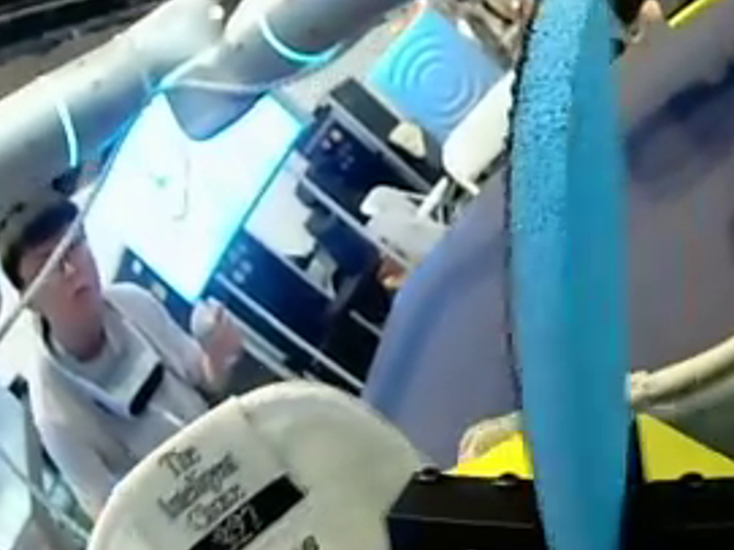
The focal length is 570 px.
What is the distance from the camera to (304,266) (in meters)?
3.673

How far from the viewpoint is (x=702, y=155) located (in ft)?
1.044

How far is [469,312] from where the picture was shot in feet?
1.815

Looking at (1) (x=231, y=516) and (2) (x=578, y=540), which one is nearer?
(2) (x=578, y=540)

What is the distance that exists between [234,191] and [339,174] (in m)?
2.571

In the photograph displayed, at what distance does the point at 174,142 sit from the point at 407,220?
212.0cm

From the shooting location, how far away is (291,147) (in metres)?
2.075

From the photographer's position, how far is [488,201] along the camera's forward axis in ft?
2.595

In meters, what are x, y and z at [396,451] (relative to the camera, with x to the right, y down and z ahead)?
(0.004, 0.036, 0.116)

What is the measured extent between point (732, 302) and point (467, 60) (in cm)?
311.2

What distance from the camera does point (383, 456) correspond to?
0.116 meters

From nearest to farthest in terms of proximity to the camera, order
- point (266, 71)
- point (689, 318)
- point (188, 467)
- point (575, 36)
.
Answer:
point (575, 36) → point (188, 467) → point (689, 318) → point (266, 71)

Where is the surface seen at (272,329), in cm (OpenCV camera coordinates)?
(-49.4, 27.2, 288.2)

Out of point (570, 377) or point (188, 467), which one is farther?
point (188, 467)

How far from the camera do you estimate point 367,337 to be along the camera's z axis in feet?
11.237

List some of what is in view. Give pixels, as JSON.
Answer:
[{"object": "blue insole", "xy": [570, 245]}]

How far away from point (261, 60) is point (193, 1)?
155mm

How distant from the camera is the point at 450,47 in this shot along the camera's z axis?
3043 millimetres
